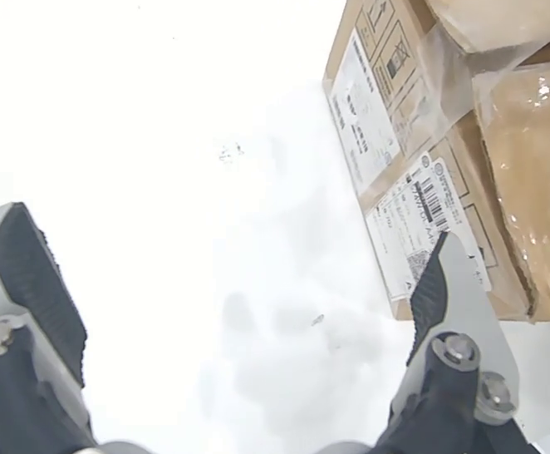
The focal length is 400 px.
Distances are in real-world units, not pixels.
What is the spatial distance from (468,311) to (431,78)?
0.163 meters

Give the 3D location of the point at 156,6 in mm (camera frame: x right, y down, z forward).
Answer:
(-124, -233, 399)

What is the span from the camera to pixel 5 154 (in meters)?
0.348

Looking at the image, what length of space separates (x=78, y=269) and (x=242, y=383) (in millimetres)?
170

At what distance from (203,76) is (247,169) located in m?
0.108

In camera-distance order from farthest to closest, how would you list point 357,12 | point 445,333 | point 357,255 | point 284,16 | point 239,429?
point 284,16 > point 357,255 > point 239,429 > point 357,12 > point 445,333

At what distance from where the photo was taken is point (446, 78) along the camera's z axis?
0.214 metres

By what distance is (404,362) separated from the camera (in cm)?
33.9

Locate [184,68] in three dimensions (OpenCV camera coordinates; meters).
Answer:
(-0.090, -0.158, 0.385)

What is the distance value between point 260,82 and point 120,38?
0.503 feet

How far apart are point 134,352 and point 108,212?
4.87 inches

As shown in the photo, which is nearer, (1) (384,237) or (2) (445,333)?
(2) (445,333)

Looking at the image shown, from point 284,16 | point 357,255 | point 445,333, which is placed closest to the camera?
point 445,333

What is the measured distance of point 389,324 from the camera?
34.5 cm

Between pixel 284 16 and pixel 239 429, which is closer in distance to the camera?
pixel 239 429

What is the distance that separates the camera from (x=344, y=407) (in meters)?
0.327

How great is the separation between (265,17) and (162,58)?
116mm

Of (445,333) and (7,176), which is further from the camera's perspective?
(7,176)

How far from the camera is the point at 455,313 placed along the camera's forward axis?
0.325ft

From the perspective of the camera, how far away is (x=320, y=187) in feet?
1.209

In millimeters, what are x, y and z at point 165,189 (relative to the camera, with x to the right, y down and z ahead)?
(-99, -34, 355)

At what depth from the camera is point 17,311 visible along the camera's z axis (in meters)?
0.079

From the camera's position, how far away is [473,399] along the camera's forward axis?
80mm
